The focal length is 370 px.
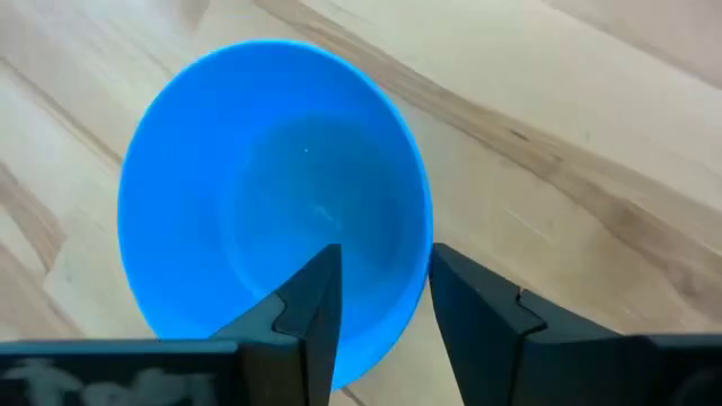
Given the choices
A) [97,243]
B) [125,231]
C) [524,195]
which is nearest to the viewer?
[125,231]

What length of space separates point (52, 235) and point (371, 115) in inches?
8.68

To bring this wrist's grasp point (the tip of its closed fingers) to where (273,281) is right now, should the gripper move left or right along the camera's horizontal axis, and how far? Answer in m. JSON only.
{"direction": "left", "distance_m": 0.047}

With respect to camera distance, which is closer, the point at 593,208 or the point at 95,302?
the point at 593,208

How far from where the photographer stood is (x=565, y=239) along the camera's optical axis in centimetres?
13.5

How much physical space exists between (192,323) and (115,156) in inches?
5.18

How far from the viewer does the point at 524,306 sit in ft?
0.226

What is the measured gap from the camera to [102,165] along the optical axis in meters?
0.209

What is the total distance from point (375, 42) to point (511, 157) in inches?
2.93

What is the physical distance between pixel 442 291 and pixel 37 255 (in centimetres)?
26.0

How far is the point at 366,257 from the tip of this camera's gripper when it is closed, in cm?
4.3

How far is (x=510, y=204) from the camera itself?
5.56 inches

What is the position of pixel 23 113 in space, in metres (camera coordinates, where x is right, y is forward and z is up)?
(-0.212, 0.229, 0.055)

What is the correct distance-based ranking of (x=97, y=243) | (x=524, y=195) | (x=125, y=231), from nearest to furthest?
(x=125, y=231) < (x=524, y=195) < (x=97, y=243)

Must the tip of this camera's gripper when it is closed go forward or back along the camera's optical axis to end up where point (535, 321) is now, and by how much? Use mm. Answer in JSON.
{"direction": "back", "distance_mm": 46}

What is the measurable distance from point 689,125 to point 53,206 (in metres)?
0.316

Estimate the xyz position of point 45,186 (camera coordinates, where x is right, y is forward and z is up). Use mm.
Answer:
(-194, 224, 8)

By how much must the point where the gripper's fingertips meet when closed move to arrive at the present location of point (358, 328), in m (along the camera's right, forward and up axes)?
(-0.011, 0.027, -0.029)

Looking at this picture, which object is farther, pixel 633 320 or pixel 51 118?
pixel 51 118

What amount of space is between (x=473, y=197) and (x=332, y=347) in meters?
0.087

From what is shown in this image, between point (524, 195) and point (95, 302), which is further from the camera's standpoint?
point (95, 302)

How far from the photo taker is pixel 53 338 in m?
0.225

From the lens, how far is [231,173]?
151 millimetres

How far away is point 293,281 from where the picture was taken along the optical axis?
79mm

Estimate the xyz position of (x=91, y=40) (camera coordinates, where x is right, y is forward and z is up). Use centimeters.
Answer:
(-15.4, 20.9, 9.2)

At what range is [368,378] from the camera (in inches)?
6.35

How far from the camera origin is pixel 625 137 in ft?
0.422
